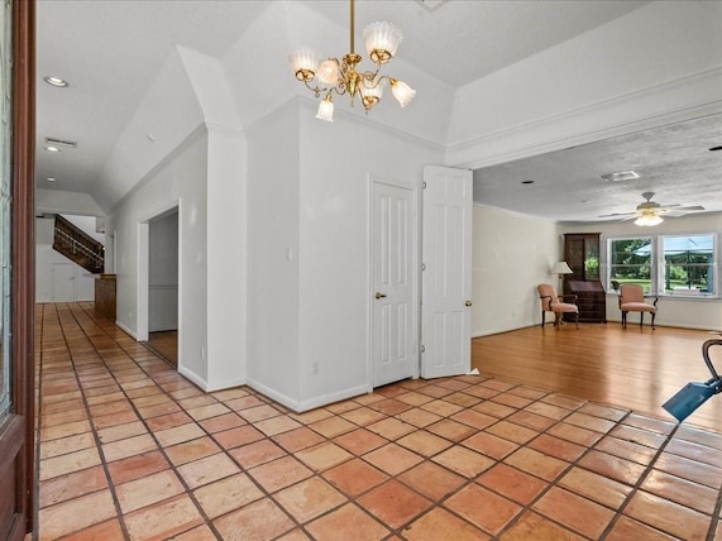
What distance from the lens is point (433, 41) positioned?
10.1 ft

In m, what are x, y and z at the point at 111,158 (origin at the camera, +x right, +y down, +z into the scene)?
(-4.05, -1.82, 6.12)

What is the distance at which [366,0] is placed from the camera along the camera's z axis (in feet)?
8.58

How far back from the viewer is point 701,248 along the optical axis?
8.65 metres

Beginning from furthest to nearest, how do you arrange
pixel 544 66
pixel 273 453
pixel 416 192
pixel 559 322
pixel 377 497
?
pixel 559 322 > pixel 416 192 > pixel 544 66 > pixel 273 453 > pixel 377 497

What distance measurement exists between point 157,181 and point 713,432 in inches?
255

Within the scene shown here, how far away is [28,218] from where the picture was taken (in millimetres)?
1393

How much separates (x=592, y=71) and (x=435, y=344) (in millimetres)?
2853

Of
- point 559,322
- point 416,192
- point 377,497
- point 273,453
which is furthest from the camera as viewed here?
point 559,322

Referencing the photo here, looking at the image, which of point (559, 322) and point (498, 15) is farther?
point (559, 322)

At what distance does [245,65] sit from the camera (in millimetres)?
3229

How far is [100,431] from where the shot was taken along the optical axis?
274 cm

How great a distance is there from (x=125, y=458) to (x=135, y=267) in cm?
465

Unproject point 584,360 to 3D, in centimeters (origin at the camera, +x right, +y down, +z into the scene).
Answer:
(304, 123, 530)

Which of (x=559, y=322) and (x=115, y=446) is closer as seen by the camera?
(x=115, y=446)

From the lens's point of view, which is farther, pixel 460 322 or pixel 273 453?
pixel 460 322

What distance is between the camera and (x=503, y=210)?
8024 millimetres

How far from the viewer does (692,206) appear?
24.8ft

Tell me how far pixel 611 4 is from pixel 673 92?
79 cm

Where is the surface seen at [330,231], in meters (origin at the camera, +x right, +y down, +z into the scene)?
(-0.27, -0.34, 3.39)

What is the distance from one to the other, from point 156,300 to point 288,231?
198 inches

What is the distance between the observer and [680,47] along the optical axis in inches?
107

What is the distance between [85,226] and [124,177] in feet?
35.4
